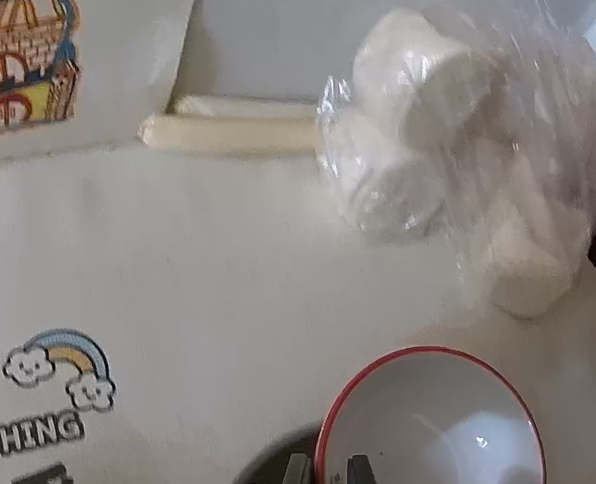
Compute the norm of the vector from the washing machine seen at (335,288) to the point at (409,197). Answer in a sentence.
The camera can't see the washing machine from here.

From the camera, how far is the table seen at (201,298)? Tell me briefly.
Around 27.5 cm.

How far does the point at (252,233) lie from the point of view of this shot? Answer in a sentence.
I'd say 31.1 cm.

